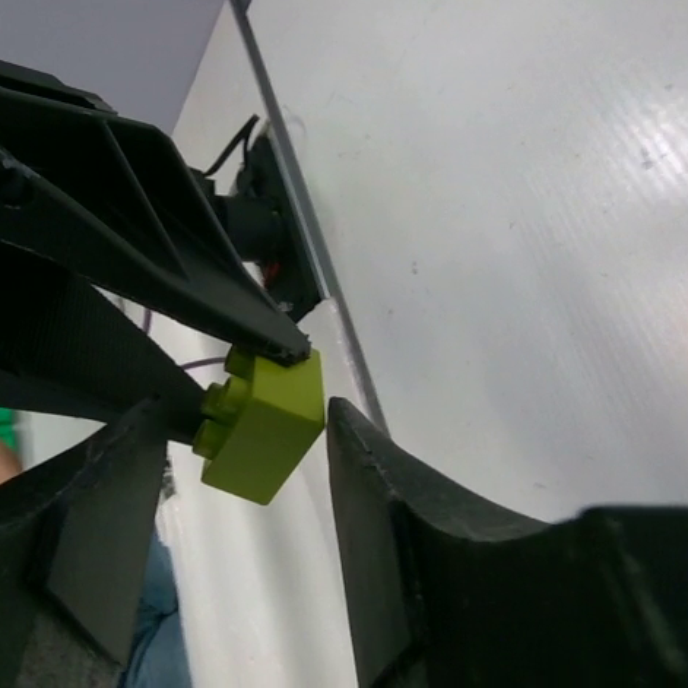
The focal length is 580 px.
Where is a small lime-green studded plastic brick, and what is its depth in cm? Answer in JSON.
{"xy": [265, 417], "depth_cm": 13.3}
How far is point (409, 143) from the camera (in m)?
0.405
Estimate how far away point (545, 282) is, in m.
0.313
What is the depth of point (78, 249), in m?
0.122
